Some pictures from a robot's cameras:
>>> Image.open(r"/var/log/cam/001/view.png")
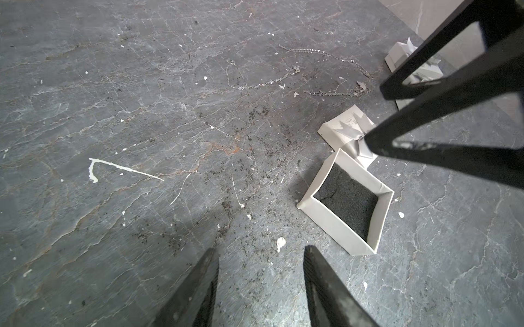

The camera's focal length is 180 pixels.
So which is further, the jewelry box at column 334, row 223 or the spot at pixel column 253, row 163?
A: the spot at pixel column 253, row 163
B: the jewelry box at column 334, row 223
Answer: A
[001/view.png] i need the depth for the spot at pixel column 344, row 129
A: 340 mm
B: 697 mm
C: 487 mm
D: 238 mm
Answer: D
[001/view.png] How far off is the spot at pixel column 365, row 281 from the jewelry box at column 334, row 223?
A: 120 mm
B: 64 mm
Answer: B
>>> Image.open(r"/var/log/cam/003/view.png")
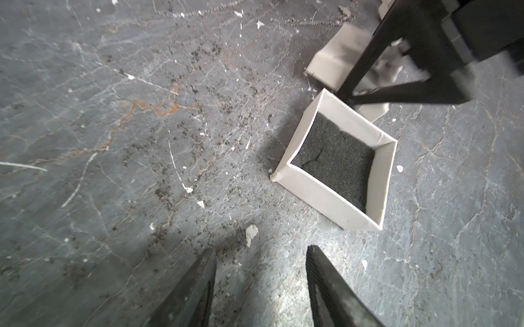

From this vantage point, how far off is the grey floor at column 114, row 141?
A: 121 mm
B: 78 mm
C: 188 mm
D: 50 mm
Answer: A
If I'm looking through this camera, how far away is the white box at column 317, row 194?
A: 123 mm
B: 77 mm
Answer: A
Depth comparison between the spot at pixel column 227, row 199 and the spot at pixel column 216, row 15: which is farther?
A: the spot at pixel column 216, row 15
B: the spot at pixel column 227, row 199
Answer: A
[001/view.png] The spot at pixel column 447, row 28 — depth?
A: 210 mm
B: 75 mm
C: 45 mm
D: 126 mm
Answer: D
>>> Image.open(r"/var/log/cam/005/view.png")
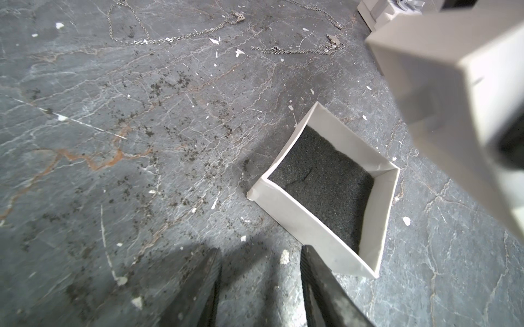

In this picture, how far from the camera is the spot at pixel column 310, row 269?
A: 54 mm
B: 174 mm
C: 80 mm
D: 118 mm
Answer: C
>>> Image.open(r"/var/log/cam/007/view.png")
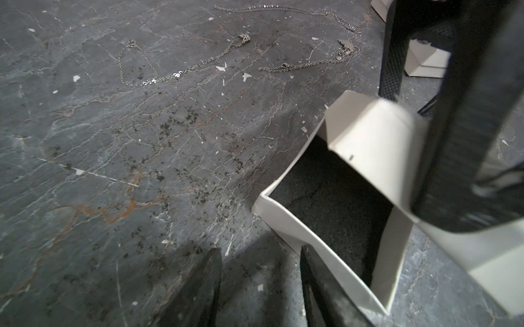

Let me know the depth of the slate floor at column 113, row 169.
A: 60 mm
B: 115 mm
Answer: B
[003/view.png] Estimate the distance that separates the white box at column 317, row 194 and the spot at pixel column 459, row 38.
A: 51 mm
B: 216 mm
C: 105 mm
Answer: C
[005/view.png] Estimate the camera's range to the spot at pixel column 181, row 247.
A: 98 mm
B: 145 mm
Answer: A
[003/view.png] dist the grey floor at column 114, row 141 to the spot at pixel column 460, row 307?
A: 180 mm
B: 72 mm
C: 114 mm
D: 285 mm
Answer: D
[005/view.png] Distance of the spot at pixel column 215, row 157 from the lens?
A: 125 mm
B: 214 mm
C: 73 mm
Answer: A
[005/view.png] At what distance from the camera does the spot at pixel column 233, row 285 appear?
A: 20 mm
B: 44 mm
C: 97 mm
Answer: C
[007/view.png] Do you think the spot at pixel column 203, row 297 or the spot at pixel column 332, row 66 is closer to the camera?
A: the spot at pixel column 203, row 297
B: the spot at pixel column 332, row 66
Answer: A
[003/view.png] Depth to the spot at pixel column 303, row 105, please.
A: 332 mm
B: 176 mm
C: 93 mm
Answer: B
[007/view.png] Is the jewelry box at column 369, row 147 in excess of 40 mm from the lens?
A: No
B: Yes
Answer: B
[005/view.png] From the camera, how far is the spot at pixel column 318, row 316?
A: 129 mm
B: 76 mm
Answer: B
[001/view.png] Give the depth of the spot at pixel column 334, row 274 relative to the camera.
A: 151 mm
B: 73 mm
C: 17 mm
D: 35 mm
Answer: B
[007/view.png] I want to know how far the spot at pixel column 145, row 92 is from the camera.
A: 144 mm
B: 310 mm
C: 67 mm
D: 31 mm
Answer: A
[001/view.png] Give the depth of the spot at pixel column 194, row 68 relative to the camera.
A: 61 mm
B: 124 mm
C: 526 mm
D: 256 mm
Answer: D
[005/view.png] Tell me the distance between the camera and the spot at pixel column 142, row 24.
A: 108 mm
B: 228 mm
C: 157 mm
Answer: C
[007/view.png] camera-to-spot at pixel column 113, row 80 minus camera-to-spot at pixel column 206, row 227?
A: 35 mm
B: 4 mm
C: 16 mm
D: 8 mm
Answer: A
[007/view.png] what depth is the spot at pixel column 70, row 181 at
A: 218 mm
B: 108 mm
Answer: B
